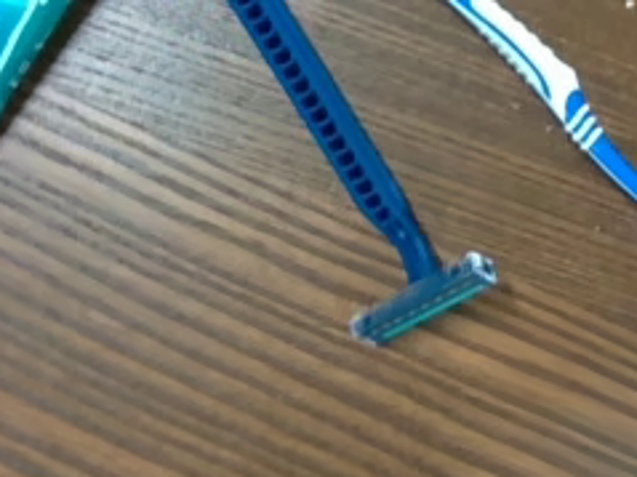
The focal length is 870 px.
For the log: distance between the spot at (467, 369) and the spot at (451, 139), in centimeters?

Roughly 6.4 cm.

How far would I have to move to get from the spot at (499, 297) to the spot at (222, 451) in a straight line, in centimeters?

Roughly 8.8 cm.

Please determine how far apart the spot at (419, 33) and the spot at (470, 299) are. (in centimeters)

Roughly 7.5 cm.

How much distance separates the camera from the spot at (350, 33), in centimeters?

Roughly 24.1 cm.

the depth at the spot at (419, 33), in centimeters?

Roughly 24.0 cm.

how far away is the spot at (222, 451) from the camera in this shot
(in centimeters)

Roughly 24.8 cm.

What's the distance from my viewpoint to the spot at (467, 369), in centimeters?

Roughly 24.1 cm.

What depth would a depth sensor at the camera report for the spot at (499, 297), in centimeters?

Roughly 24.0 cm.

